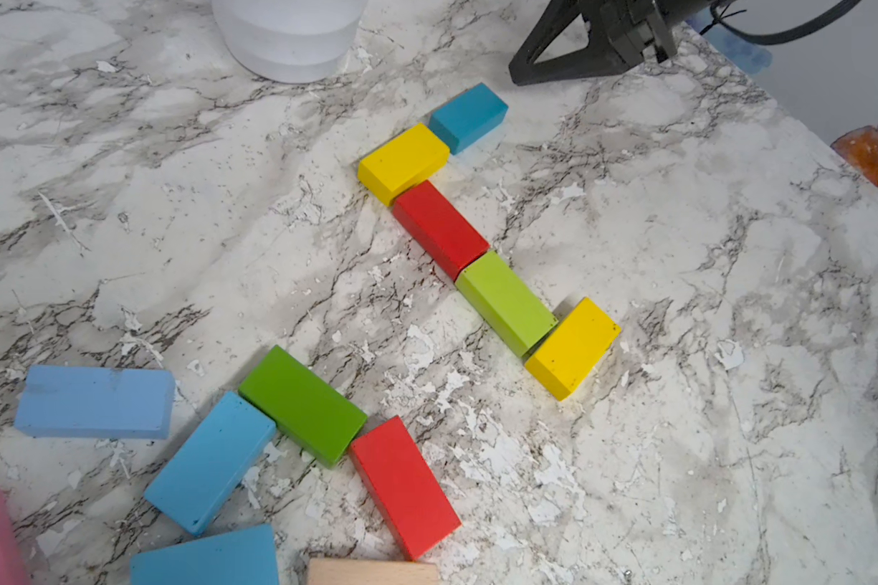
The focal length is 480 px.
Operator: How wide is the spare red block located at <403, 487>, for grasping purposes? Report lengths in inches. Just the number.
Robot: 1.2
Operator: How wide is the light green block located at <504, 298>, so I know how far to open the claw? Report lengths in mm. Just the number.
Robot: 33
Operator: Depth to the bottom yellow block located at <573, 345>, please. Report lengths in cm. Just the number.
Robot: 29.1
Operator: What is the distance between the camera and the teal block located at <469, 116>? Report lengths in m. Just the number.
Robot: 0.352
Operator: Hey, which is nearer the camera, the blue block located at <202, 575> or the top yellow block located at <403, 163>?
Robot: blue block
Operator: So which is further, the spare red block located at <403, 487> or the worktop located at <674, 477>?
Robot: worktop
